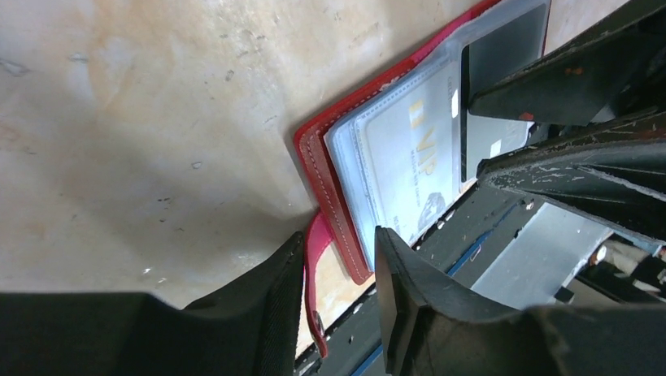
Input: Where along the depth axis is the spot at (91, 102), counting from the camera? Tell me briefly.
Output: Close to 8.5 centimeters.
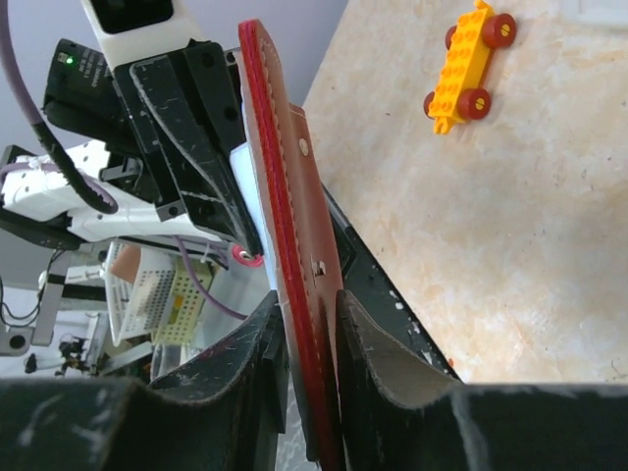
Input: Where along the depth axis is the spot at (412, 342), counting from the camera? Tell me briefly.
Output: Close to 39.0 centimeters.
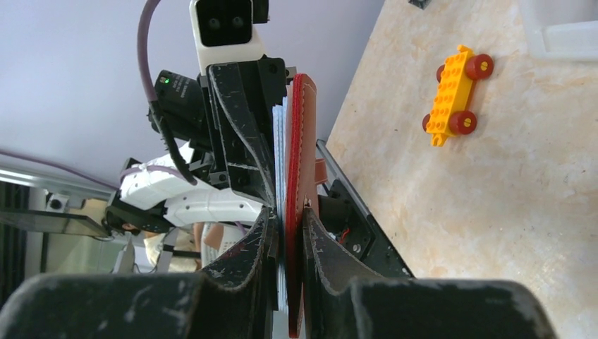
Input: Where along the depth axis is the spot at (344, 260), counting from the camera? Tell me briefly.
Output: Close to 8.3 centimeters.
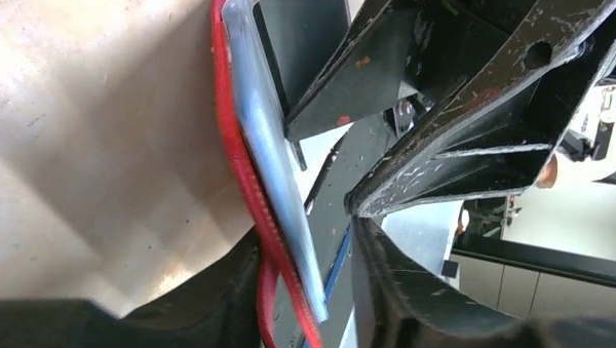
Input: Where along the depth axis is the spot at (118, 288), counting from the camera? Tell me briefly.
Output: Close to 12.9 centimeters.
